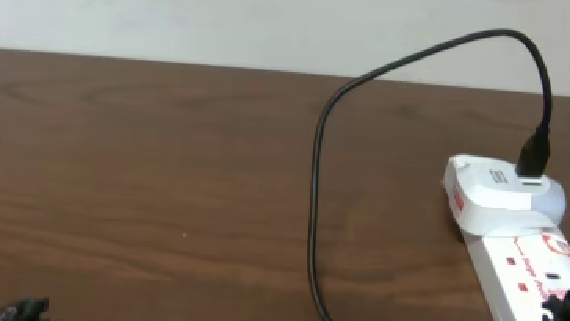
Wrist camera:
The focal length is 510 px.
Prompt: From where this photo was taken, how far away is point column 205, row 259 in inches? Return JSON.
Response: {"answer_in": 13.2}

Prompt: What is the distance between the camera and point column 74, row 284 in inches? Return JSON.
Response: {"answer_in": 12.3}

Prompt: I need to know: is point column 526, row 226 over 20 in from the camera? Return JSON.
Response: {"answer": false}

